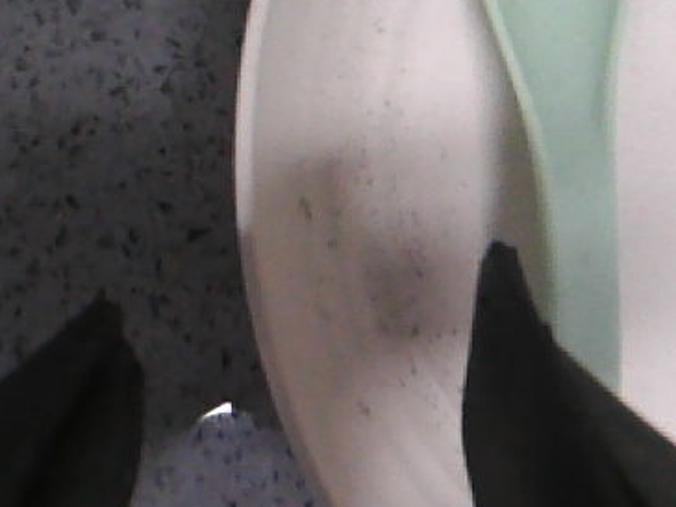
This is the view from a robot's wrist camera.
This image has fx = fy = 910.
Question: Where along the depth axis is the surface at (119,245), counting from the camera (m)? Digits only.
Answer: 0.165

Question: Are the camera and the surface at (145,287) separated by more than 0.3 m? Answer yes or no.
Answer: No.

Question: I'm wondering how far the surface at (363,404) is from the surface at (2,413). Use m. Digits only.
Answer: 0.091

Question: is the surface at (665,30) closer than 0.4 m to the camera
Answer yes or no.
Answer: Yes.

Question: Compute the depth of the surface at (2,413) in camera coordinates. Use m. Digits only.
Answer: 0.090

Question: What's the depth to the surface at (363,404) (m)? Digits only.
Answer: 0.172

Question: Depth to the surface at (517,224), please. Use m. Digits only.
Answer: 0.183

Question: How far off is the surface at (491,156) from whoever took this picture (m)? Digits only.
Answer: 0.180

